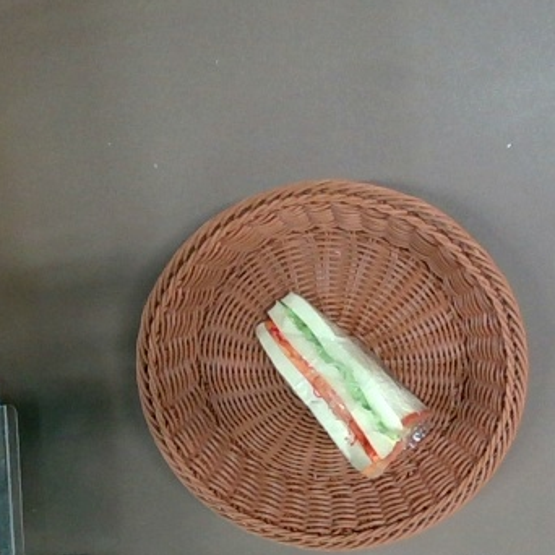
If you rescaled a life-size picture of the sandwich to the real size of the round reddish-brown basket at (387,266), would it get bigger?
yes

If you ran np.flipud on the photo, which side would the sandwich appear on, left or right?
right

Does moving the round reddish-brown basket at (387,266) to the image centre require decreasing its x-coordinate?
yes

